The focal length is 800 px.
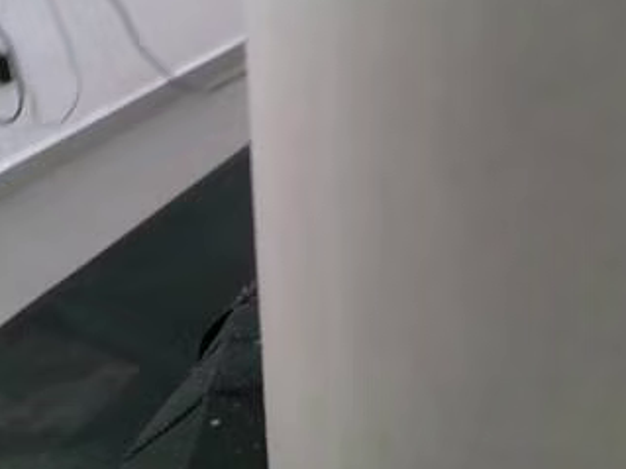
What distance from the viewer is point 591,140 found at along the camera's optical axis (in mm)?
46

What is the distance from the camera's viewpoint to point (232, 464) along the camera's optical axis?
66 mm

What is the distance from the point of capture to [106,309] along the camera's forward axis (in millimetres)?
391

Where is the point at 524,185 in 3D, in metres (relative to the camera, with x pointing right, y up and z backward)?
(0.013, 0.003, -0.048)

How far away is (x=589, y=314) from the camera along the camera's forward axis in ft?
0.163

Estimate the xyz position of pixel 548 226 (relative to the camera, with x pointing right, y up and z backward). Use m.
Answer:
(0.015, 0.000, -0.048)

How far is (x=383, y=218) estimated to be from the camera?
2.04 inches

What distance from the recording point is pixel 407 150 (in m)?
0.049

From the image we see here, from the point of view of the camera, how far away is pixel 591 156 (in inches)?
1.83

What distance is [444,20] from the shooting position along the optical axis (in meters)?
0.046

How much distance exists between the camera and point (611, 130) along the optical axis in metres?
0.046

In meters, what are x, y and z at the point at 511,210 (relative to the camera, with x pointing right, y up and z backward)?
(0.012, 0.001, -0.049)
